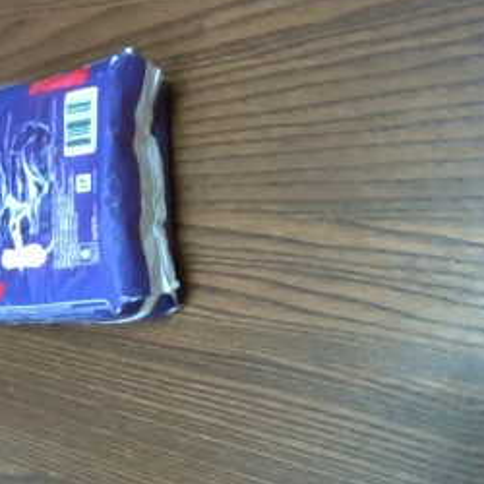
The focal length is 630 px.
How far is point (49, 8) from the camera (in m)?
0.399
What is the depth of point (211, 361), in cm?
32.8
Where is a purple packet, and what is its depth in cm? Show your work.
Location: (59, 196)
Endpoints: (49, 79), (64, 320)
Apparent span = √((64 − 49)² + (320 − 79)²) = 241 px
Actual span ≈ 12.1 cm
Depth = focal length × actual span / apparent span = 630 × 12.1 / 241 = 31.6 cm
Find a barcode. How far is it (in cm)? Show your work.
Location: (80, 99)
Endpoints: (81, 90), (81, 153)
Apparent span = 153 − 90 = 63 px
Actual span ≈ 3.2 cm
Depth = focal length × actual span / apparent span = 630 × 3.2 / 63 = 32.0 cm
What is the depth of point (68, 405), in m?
0.372
